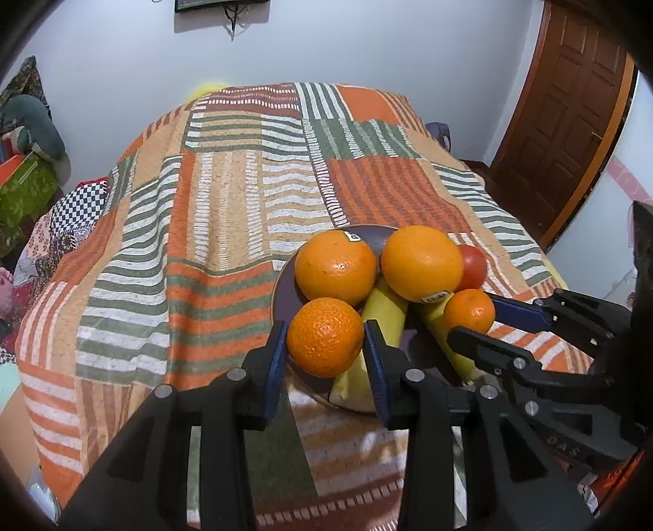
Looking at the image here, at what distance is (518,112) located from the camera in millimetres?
1264

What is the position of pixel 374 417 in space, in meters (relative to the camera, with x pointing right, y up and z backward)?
(0.034, -0.112, -0.156)

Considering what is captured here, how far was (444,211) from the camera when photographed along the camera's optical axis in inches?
12.44

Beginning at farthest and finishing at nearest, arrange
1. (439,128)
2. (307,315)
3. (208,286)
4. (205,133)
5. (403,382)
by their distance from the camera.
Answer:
(439,128)
(205,133)
(208,286)
(307,315)
(403,382)

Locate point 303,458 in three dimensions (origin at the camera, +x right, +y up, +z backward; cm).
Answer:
(-1.7, -13.8, -13.8)

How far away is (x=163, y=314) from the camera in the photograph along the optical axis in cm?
18.7

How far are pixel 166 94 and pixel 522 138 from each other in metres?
2.34

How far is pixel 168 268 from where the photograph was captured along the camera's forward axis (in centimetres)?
19.1

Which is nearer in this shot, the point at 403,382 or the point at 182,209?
the point at 403,382

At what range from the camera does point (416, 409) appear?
0.207 ft

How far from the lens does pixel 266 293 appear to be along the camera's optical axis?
21.5 centimetres

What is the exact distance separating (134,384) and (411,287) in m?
0.22

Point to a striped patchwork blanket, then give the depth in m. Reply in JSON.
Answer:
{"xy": [228, 192], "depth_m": 0.292}

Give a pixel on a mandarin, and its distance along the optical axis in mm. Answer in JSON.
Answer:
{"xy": [325, 336], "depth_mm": 97}

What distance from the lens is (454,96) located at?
1.23 metres

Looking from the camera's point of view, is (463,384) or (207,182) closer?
(463,384)

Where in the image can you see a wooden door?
[571,122]

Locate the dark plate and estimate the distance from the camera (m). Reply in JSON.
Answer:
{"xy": [283, 286], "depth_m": 0.212}

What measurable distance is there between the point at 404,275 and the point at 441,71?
5.265 ft

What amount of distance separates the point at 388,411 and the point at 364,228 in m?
0.21

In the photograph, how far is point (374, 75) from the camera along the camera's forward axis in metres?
1.03
